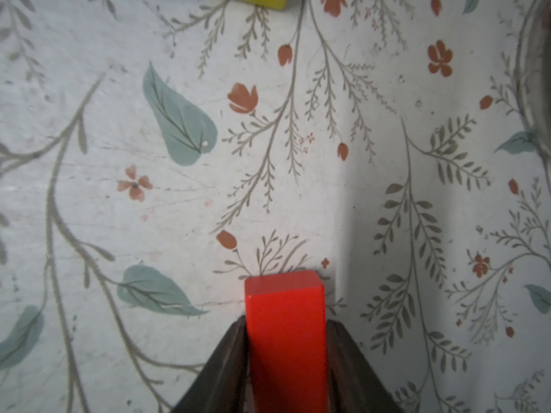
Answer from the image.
[request] How far must the fingertips go to be at the red block seen at (285, 343)? Roughly is fine.
[reply] 1 cm
